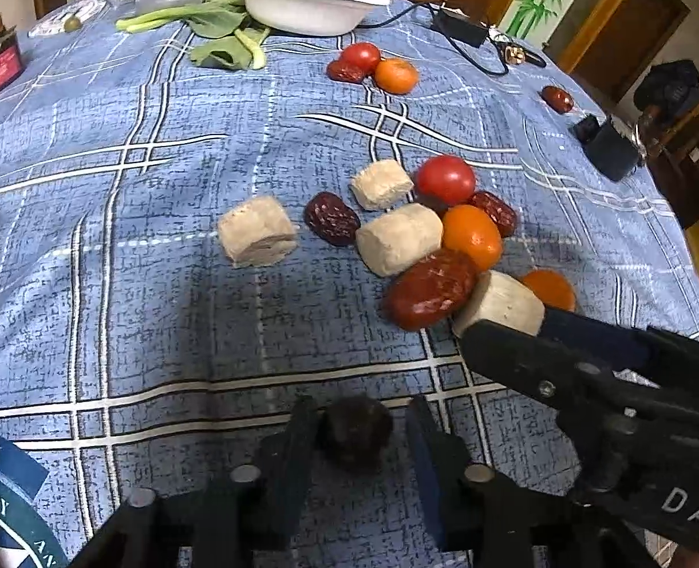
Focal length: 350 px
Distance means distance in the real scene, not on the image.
Question: Let me check the distance from the spot at (422, 437) to the spot at (580, 434).
Answer: Taking depth into account, the spot at (422, 437) and the spot at (580, 434) are 0.045 meters apart.

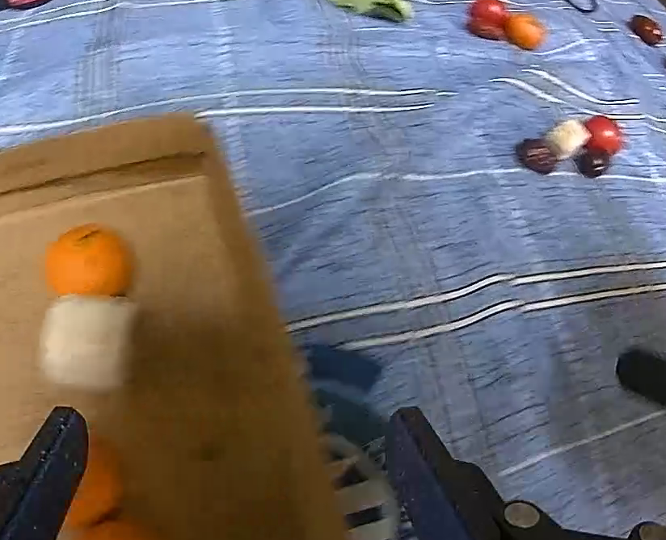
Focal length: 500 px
Question: Let me check the distance from the spot at (301, 521) to the spot at (167, 231).
Answer: Taking depth into account, the spot at (301, 521) and the spot at (167, 231) are 0.141 meters apart.

